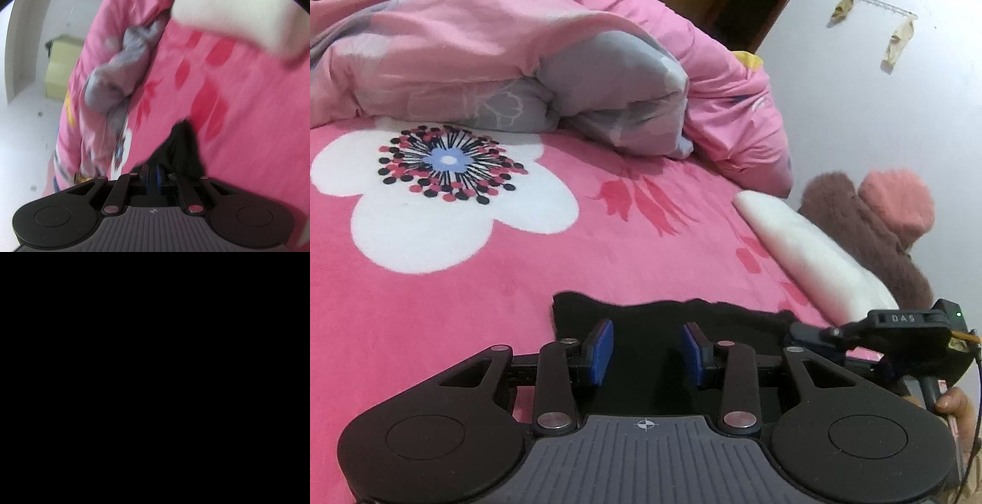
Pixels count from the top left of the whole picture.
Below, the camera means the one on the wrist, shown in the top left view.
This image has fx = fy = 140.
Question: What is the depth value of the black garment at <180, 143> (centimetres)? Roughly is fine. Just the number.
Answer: 13

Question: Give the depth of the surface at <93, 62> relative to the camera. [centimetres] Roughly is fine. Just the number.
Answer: 39

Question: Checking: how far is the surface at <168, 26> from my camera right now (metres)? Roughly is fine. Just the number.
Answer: 0.31

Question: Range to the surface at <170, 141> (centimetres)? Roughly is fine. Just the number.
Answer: 15

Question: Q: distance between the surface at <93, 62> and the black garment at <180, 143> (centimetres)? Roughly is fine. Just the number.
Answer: 41

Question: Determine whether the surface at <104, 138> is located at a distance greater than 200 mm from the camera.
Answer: Yep.

